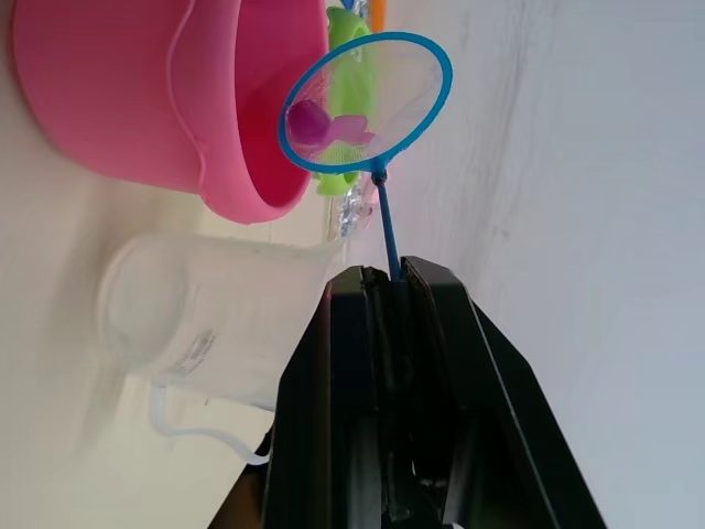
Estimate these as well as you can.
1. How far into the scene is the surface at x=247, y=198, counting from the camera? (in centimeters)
I'd say 17.5 centimeters.
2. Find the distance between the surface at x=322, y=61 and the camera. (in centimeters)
Maybe 17.0 centimeters.
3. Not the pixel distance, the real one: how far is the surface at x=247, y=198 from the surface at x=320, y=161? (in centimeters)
Somewhere around 3.4 centimeters.
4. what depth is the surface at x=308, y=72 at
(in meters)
Its depth is about 0.166 meters.
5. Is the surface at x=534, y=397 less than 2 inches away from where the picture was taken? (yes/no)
no
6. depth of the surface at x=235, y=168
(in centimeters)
Somewhere near 15.8 centimeters.
